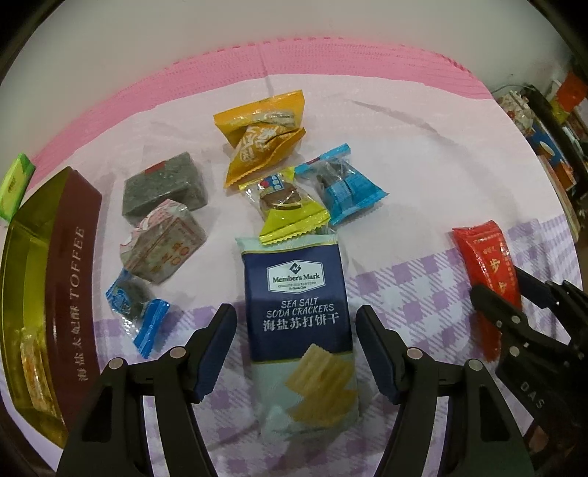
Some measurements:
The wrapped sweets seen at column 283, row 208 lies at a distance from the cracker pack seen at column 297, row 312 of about 0.059 m.
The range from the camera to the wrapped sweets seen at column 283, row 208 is 0.129 m.
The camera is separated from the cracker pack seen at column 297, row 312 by 0.112 m.
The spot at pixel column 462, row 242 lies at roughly 0.139 m from the camera.
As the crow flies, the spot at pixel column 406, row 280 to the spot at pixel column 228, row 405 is 0.138 m.
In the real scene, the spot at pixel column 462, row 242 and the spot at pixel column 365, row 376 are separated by 0.122 m, point to point.
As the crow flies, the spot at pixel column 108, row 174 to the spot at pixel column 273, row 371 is 0.242 m.
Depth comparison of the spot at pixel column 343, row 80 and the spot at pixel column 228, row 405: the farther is the spot at pixel column 343, row 80.
